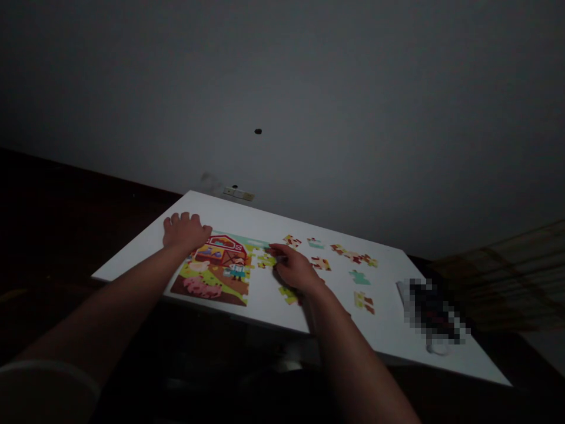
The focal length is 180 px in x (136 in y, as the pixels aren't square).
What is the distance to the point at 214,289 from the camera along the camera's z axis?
0.36m

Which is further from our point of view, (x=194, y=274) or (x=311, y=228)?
(x=311, y=228)

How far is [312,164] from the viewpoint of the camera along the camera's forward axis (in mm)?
1401

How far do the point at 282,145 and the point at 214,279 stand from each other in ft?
3.86

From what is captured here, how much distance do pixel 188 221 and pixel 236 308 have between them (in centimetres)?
27.9

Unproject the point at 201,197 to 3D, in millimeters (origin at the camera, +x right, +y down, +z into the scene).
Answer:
(-288, -69, 605)

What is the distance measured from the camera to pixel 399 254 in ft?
2.67

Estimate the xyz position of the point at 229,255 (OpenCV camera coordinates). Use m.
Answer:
(-0.137, 0.147, 0.452)

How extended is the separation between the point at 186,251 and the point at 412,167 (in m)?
1.74

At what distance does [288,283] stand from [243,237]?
196 mm

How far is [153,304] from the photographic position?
0.817 ft

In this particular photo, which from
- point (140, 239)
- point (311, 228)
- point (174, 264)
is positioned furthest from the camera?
point (311, 228)

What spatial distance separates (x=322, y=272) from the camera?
547 millimetres

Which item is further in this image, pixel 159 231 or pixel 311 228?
pixel 311 228

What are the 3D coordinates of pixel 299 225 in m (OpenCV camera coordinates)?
(0.057, 0.067, 0.728)

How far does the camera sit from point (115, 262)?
31.3 cm

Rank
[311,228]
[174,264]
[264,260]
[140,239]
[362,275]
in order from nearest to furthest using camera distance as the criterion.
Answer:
[174,264], [140,239], [264,260], [362,275], [311,228]

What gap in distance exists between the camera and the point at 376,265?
2.246ft

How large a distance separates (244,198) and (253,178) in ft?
0.77

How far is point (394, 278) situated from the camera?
66.2cm

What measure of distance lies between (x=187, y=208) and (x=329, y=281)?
488 millimetres

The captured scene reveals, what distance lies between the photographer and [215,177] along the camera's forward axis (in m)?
1.25

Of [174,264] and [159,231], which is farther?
[159,231]
